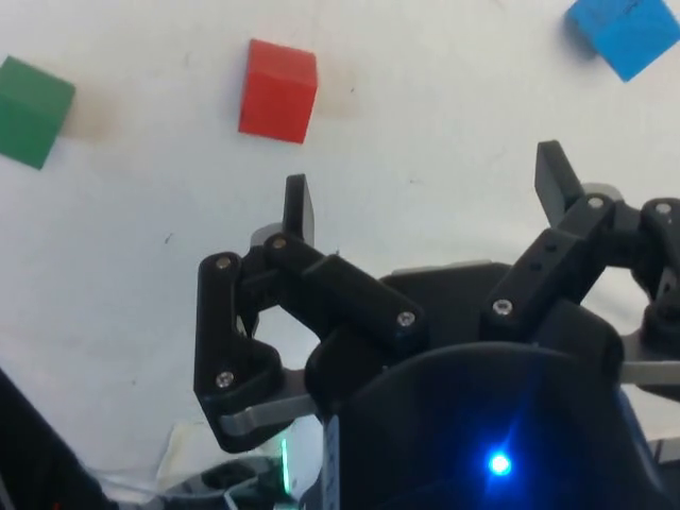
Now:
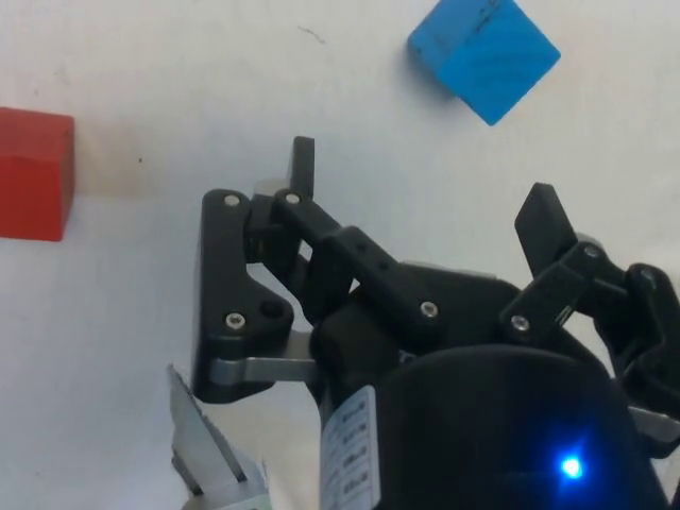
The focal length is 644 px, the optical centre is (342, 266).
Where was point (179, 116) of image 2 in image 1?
[387, 59]
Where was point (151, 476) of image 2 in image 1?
[304, 341]
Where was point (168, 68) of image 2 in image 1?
[388, 23]
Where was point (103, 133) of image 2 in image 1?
[332, 68]
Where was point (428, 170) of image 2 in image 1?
[564, 114]
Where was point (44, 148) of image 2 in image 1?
[306, 75]
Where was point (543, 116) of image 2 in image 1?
[661, 79]
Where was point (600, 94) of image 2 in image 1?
out of view
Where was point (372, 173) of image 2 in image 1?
[520, 113]
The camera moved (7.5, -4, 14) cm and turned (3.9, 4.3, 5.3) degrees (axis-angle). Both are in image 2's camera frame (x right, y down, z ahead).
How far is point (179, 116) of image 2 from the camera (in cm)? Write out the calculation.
Same point in image 1: (387, 59)
Lens distortion: small
Corrected for the turn = (387, 59) rotated by (-3.9, -4.3, -5.3) degrees = (321, 106)
Disparity in x = 321 - 179 = 142 px
Pixels from centre = 321 - 342 = -21 px
Depth = (focal length * move right - pixels from centre * move ahead) / disparity = (644 * 7.5 - (-21) * 14) / 142 = (4830 - (-294)) / 142 = 5124 / 142 = 36.1 cm
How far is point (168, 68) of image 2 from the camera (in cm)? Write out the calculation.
Same point in image 1: (388, 23)
Lens distortion: small
Corrected for the turn = (388, 23) rotated by (-3.9, -4.3, -5.3) degrees = (319, 71)
Disparity in x = 319 - 168 = 151 px
Pixels from centre = 319 - 342 = -23 px
Depth = (focal length * move right - pixels from centre * move ahead) / disparity = (644 * 7.5 - (-23) * 14) / 151 = (4830 - (-322)) / 151 = 5152 / 151 = 34.1 cm
